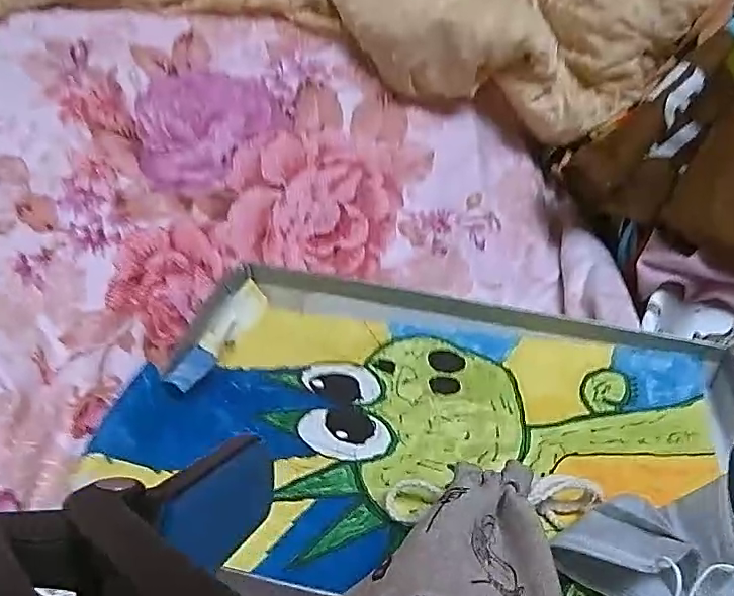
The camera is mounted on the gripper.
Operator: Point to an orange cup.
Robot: no orange cup in view
